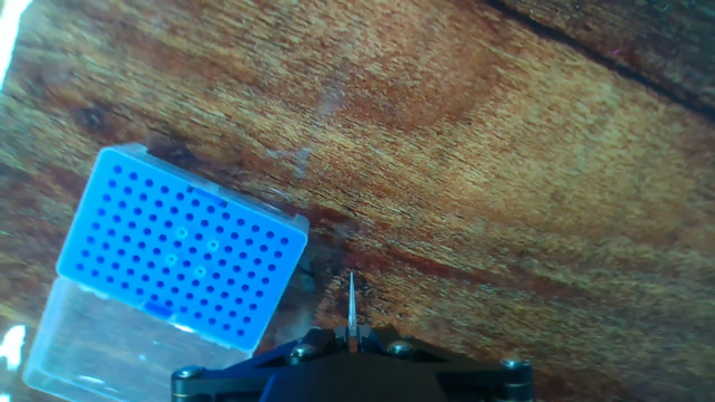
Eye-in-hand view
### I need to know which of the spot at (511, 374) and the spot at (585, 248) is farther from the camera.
the spot at (585, 248)

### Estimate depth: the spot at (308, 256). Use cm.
approximately 32.8 cm

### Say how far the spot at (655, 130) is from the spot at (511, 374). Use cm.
approximately 26.0 cm

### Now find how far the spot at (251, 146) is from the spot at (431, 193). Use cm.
approximately 11.6 cm

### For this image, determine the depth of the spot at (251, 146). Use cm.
approximately 31.2 cm

